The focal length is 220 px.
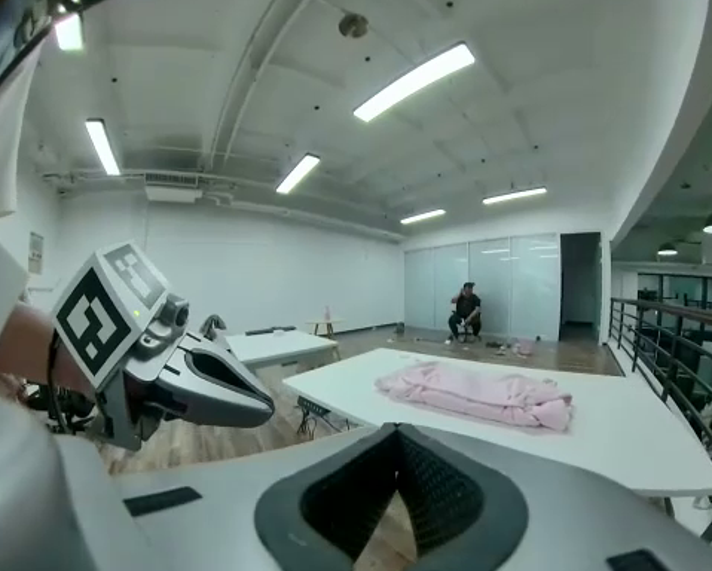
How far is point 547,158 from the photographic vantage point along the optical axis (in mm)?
2970

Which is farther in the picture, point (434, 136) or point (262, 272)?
point (262, 272)

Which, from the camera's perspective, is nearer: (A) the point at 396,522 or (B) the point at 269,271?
(A) the point at 396,522

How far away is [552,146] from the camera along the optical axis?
264.9cm

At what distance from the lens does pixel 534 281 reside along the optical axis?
13.257 feet

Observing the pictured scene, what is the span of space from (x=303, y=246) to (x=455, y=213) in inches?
156.80

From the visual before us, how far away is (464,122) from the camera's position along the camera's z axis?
2.795 metres

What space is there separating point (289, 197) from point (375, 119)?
233.6 cm

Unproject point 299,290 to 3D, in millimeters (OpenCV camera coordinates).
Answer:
(-1262, 103, 5024)

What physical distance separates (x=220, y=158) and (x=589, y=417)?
498.2cm

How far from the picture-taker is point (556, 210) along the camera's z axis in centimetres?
361.5

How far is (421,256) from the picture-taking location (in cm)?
639.8

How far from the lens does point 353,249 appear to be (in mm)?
5987

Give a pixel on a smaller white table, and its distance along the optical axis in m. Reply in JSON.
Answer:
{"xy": [266, 348], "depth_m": 1.332}

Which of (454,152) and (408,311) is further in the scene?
(408,311)

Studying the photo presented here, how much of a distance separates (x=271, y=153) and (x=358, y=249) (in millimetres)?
3148

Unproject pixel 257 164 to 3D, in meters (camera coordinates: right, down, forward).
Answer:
(-1.882, -2.287, 3.991)

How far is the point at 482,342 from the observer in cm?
403.1

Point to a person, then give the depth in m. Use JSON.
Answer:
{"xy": [467, 310], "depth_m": 4.252}
